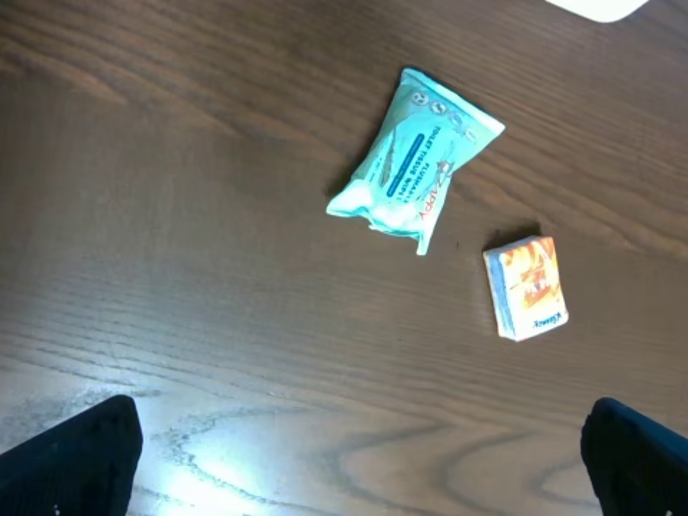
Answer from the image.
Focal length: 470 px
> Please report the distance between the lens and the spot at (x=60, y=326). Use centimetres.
roughly 30.0 cm
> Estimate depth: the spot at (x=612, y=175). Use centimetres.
roughly 41.5 cm
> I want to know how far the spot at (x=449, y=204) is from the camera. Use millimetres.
roughly 371 mm
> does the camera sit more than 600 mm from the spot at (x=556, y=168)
nope
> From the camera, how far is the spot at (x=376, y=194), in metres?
roughly 0.314 m
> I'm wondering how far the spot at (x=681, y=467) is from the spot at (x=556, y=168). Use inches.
roughly 14.8 in
